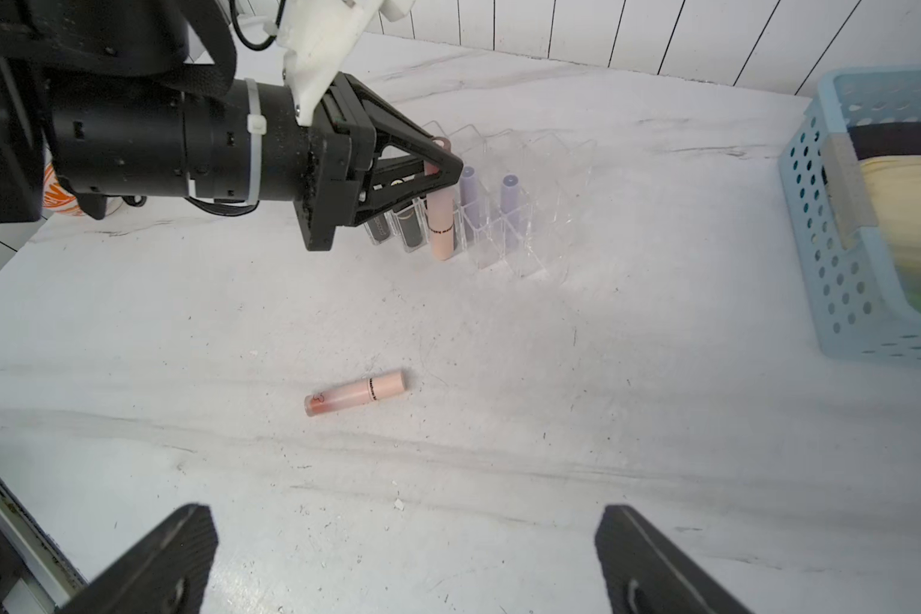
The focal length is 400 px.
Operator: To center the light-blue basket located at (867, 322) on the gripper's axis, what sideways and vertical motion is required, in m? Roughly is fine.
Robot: Right by 0.32 m, down by 0.05 m.
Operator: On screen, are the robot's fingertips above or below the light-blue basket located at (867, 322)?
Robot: Below.
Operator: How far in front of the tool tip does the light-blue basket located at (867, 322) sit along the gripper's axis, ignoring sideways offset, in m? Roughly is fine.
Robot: ~0.18 m.
